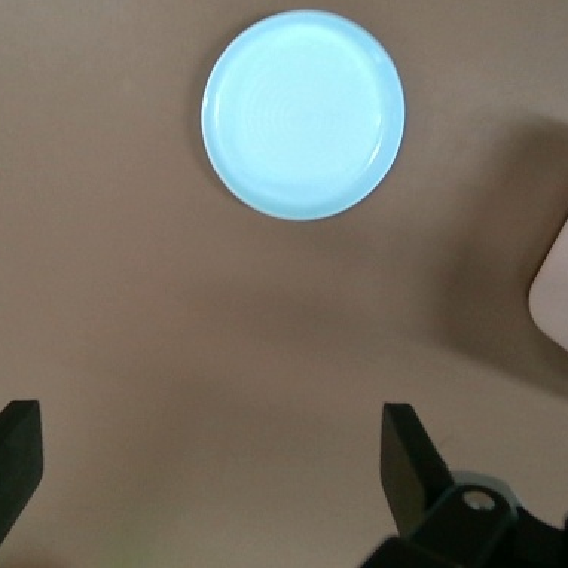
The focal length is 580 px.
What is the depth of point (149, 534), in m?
0.616
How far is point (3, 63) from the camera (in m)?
0.506
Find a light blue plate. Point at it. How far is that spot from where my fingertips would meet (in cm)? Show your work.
Where the fingertips would meet: pixel (210, 435), depth ≈ 16.4 cm
Light blue plate: pixel (304, 100), depth ≈ 53.0 cm
Forward = object depth - fingertip depth = 53.0 - 16.4 = 36.6 cm
Right of the fingertips ≈ 6.3 cm
Down from the fingertips ≈ -17.0 cm
Distance = sqrt(forward^2 + right^2 + down^2) = sqrt(36.6^2 + 6.3^2 + (-17.0)^2) = 40.8 cm
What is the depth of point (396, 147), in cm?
53.8
